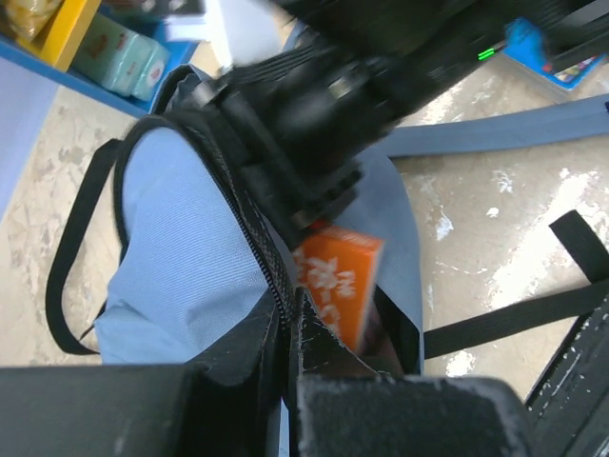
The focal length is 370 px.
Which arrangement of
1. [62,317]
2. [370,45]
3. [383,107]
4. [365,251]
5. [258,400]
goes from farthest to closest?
[62,317], [365,251], [383,107], [370,45], [258,400]

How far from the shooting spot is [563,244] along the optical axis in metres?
0.338

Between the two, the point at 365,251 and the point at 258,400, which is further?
the point at 365,251

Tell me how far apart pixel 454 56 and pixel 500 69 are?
0.262m

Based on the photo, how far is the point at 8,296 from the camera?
0.546 meters

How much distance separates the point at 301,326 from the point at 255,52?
156mm

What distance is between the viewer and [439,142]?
1.195 feet

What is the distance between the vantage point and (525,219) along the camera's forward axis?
0.348 meters

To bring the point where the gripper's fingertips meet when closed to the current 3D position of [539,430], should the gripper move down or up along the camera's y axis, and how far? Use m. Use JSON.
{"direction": "down", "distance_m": 0.157}

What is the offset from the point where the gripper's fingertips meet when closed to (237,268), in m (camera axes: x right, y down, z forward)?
(-0.022, -0.009, 0.007)

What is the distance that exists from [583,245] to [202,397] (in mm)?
393

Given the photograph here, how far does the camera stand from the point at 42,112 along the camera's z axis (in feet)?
1.786

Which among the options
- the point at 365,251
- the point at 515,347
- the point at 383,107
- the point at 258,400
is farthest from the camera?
the point at 515,347

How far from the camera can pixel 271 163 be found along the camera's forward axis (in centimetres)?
17.0

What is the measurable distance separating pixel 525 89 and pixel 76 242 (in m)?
0.572

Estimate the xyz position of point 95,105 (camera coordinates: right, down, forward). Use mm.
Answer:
(-299, -176, 510)

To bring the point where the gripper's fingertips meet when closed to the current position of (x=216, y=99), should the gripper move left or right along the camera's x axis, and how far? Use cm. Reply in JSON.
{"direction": "left", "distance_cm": 3.6}

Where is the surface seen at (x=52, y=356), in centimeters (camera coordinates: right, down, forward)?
(-36.2, 17.5, 51.5)

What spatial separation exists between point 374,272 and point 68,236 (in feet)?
1.574

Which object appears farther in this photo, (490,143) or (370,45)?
(490,143)

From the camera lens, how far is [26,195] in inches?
21.42

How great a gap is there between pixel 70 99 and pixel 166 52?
185mm

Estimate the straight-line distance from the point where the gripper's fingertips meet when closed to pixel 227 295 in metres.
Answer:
0.029

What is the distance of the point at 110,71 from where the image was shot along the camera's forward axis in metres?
0.416

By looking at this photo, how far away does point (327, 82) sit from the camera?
0.532 feet

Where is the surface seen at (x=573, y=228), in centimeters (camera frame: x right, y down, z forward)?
(24.1, -0.2, 33.6)

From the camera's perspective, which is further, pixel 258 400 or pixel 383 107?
pixel 383 107
